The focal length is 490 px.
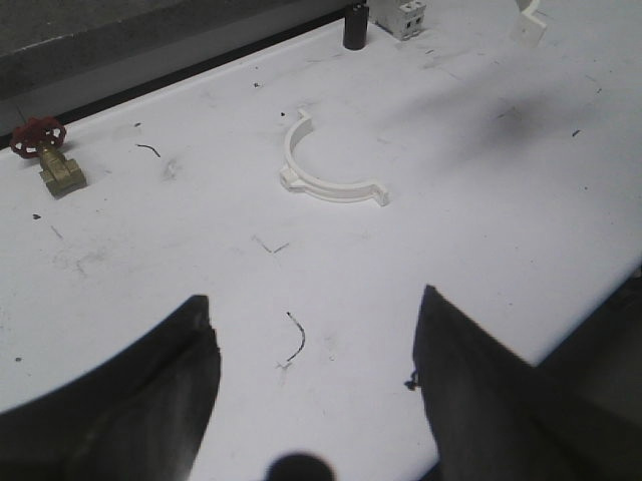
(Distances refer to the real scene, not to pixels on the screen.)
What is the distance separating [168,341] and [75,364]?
332mm

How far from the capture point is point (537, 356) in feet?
1.264

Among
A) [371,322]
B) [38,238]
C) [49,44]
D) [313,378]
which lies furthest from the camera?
[49,44]

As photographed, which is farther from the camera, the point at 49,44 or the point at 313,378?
the point at 49,44

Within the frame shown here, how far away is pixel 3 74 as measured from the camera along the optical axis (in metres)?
0.468

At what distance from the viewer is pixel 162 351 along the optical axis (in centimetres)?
8.7

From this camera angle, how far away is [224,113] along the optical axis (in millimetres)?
563

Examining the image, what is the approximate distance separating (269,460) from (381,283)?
0.542 ft

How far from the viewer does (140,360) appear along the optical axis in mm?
83

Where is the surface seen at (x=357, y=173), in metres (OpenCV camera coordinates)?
(0.037, -0.046, 0.508)

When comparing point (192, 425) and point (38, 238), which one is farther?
point (38, 238)

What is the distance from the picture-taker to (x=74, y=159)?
475 millimetres

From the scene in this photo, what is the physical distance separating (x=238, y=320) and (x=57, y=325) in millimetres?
141

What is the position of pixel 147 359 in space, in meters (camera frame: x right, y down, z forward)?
(-0.029, 0.024, 0.084)

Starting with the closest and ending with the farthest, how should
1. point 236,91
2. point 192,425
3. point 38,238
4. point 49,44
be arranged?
point 192,425 < point 38,238 < point 49,44 < point 236,91

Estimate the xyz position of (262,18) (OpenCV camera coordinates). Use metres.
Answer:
(-0.075, -0.253, 0.627)

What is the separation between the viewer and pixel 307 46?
2.155ft

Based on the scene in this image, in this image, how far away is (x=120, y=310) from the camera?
401 mm

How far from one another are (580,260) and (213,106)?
0.414 metres

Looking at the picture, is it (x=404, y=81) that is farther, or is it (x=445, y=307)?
(x=404, y=81)

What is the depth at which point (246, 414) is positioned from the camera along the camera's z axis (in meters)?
0.350

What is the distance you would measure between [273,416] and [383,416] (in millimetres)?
78

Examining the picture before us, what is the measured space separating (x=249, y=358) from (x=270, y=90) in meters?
0.338
